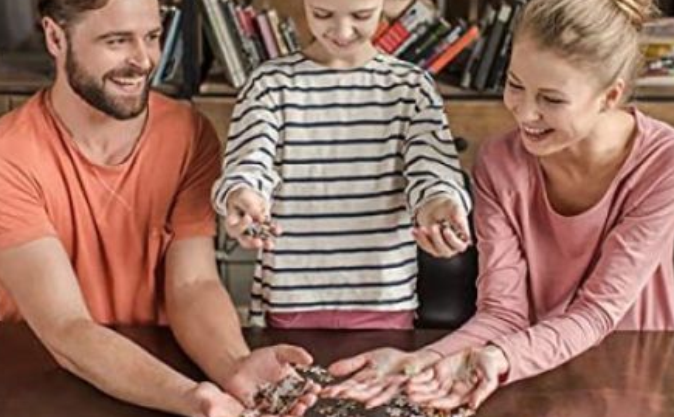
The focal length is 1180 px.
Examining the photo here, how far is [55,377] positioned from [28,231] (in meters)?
0.26

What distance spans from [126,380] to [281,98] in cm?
58

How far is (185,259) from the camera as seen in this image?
1955mm

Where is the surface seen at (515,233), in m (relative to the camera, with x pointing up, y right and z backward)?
(-0.04, 0.29, -1.93)

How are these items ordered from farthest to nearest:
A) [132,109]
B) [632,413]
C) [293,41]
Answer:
[293,41] → [132,109] → [632,413]

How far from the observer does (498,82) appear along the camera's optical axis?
9.88 ft

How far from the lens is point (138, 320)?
2032 millimetres

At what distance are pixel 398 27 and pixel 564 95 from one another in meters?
1.27

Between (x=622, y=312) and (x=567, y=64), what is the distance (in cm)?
39

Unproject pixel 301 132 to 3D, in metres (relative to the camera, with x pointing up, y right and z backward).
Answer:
(0.13, -0.06, -1.98)

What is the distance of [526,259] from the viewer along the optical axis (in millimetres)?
1935

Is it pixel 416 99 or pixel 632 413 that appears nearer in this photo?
pixel 632 413

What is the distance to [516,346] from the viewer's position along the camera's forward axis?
169 centimetres

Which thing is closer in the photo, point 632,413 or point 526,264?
point 632,413

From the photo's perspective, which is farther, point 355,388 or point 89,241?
point 89,241

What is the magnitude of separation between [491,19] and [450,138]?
3.78ft

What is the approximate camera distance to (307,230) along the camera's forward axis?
6.57ft

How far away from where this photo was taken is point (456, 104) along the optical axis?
2967 millimetres

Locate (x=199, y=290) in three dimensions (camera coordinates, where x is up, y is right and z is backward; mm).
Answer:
(-132, -222, -1915)

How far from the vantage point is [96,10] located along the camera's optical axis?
74.8 inches

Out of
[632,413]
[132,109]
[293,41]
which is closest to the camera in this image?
[632,413]

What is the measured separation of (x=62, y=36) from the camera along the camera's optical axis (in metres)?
1.93

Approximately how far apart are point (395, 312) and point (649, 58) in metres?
1.39
